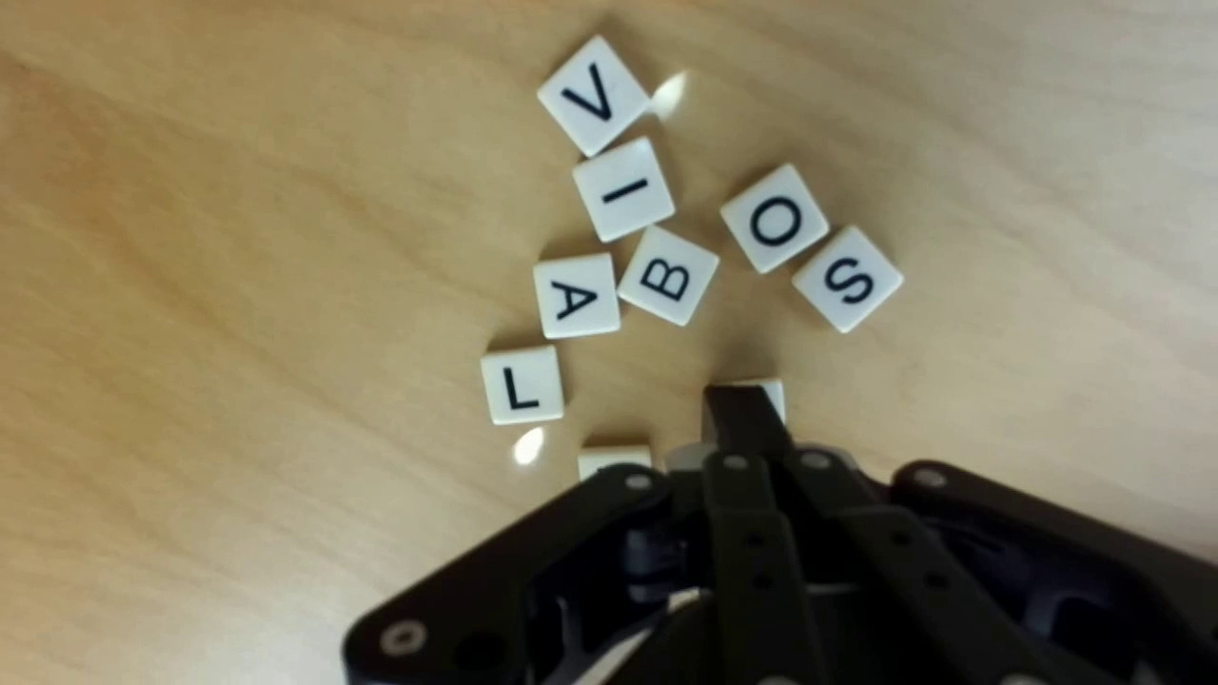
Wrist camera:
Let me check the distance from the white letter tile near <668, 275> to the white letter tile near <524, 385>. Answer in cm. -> 4.4
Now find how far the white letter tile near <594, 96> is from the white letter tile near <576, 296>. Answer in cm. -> 4.5
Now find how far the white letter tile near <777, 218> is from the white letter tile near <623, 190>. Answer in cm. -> 3.5
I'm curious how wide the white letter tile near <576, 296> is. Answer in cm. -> 1.8
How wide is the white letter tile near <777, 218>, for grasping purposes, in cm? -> 1.9
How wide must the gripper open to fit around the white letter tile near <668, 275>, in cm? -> 1.9
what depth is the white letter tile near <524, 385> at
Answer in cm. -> 17.2
